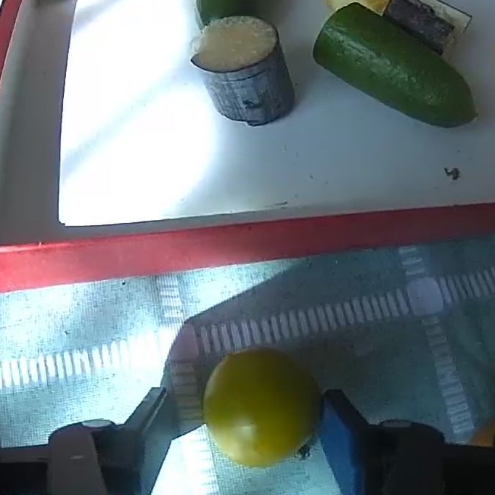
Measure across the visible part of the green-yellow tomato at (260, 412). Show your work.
Physical size ≈ 3.5 cm
Opposite edges: (256, 467), (265, 349)
Size in the image = √((265 - 256)² + (467 - 349)²) = 118 px
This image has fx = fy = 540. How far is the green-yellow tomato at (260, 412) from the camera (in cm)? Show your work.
Distance from the camera = focal length · physical size / size in the image = 540 · 3.5 / 118 = 16.0 cm
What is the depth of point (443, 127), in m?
0.22
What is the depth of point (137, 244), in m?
0.17
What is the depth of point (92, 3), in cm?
25.8
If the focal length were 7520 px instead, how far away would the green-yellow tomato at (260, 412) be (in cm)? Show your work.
Distance from the camera = focal length · physical size / size in the image = 7520 · 3.5 / 118 = 223.1 cm
